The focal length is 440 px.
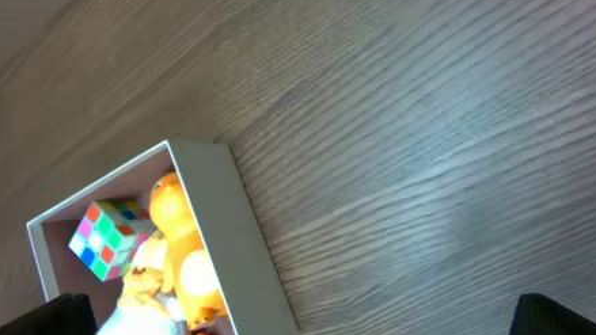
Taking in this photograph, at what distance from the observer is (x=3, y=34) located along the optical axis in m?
0.540

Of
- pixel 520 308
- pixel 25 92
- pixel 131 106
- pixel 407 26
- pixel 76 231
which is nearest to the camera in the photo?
pixel 520 308

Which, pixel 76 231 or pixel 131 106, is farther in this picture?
pixel 131 106

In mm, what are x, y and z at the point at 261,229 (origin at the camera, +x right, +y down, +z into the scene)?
(-35, 60, 425)

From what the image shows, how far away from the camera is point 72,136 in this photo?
53.4 centimetres

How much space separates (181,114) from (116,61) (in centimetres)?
11.7

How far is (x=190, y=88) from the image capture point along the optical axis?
1.516 ft

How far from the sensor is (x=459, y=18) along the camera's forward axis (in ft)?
1.162

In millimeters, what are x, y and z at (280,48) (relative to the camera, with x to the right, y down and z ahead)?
(-17, -115, 420)

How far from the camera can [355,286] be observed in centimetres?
38.7

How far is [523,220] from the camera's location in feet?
1.097

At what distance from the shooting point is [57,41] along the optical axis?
54.8 centimetres

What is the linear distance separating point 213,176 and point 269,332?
5.54 inches

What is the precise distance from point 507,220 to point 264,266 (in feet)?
0.680

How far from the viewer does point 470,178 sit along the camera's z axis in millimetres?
350

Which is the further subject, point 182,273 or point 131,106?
point 131,106

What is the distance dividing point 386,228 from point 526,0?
0.691 feet

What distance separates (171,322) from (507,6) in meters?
0.391

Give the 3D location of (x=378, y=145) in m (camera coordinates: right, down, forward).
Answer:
(0.069, -0.019, 0.381)

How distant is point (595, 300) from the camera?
0.315 meters

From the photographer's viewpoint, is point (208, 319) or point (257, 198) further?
point (257, 198)

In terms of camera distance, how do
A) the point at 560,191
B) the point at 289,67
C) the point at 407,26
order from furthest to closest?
1. the point at 289,67
2. the point at 407,26
3. the point at 560,191

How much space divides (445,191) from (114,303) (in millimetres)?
359
